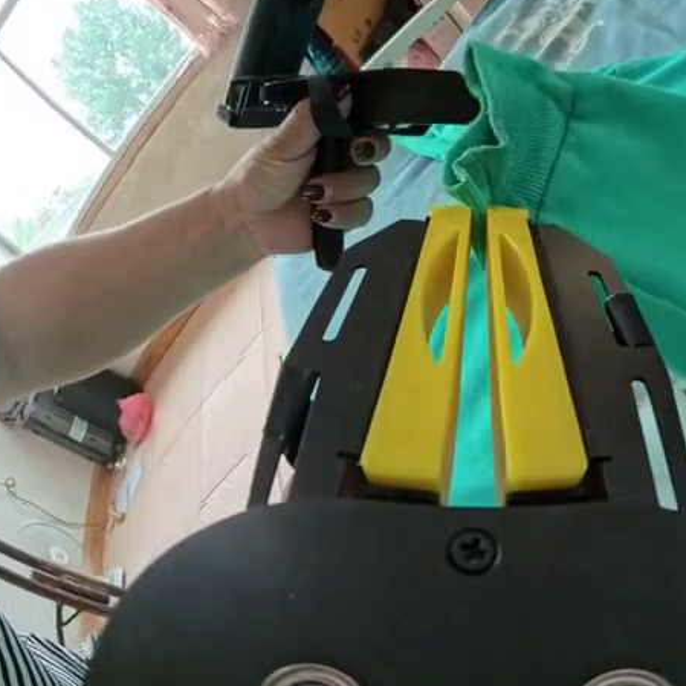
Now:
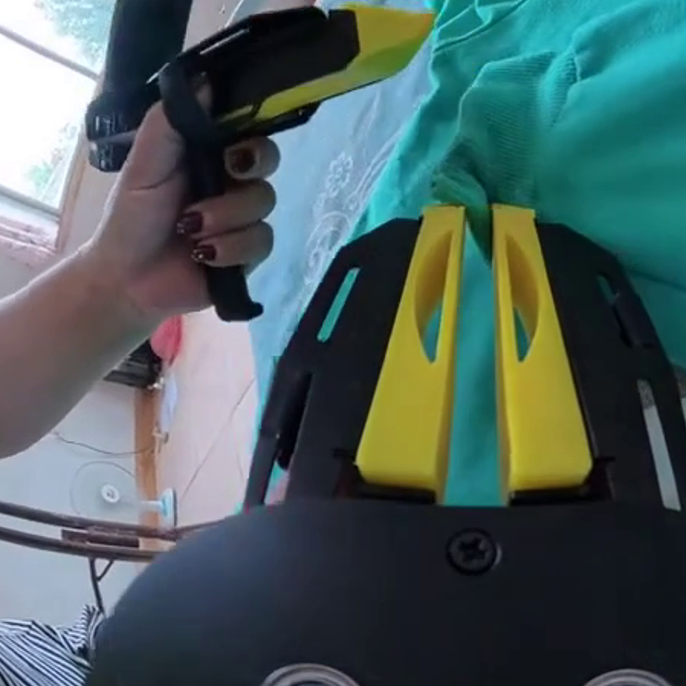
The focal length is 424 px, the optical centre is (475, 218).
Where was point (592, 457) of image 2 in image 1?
on the gripper
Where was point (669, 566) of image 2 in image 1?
on the gripper
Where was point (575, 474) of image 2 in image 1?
on the gripper
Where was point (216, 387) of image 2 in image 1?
[185, 477]
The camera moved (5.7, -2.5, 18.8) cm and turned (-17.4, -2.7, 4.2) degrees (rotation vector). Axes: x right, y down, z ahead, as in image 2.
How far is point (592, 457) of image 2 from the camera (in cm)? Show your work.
Same point in image 1: it moves with the camera, so can't triangulate
Depth by eye ≈ 6.1 cm
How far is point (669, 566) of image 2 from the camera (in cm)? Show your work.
Same point in image 1: it moves with the camera, so can't triangulate
Depth by eye ≈ 4.1 cm
